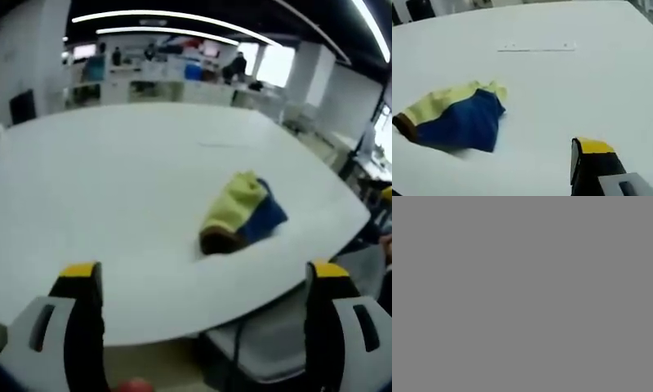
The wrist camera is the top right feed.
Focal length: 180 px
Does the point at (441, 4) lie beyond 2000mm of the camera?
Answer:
Yes.
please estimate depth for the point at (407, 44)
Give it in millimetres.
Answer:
Approx. 875mm.
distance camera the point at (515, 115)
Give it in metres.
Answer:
Approx. 0.425m.
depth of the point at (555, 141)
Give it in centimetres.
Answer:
Approx. 36.2cm.
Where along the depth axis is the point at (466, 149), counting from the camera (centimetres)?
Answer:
Approx. 36.4cm.
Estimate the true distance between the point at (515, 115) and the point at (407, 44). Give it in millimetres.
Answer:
Approx. 877mm.
